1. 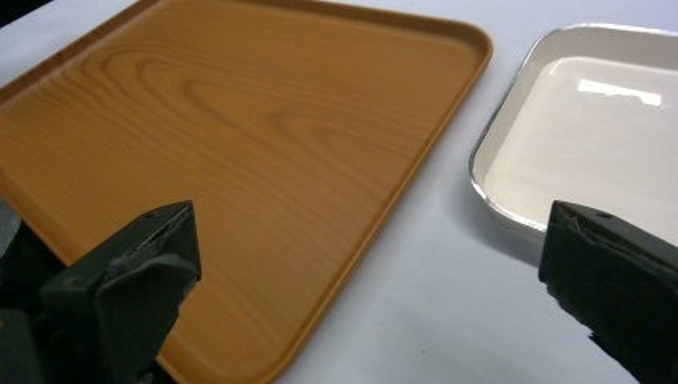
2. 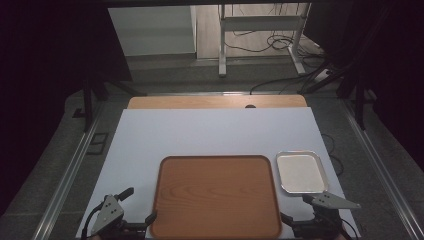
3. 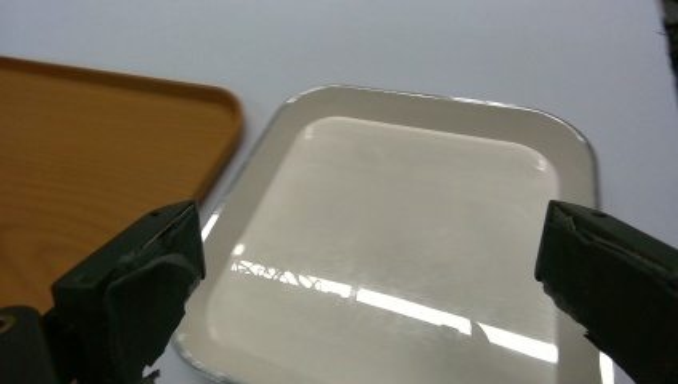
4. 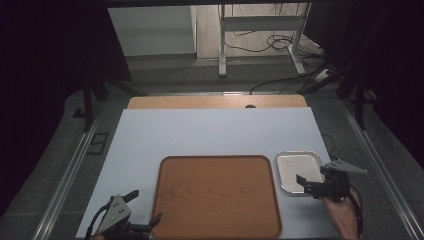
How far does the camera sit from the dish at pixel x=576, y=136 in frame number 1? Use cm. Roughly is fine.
18cm
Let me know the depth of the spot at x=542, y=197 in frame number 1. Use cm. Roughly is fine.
17cm
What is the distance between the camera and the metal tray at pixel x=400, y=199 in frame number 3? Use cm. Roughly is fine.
17cm
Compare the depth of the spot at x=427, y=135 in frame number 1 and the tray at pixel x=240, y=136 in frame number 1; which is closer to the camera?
the spot at x=427, y=135 in frame number 1
